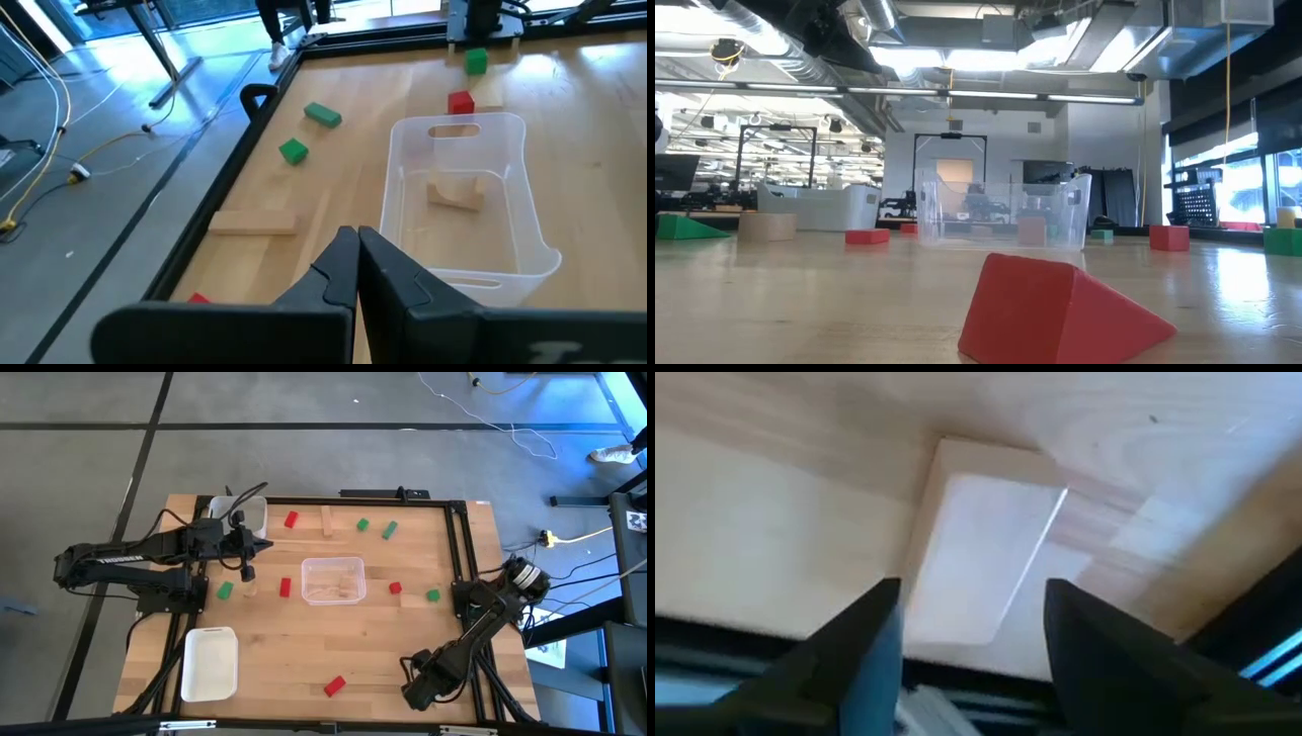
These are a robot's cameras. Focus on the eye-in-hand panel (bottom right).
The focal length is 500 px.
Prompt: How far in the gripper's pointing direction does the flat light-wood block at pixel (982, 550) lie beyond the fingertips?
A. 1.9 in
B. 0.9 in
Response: B.

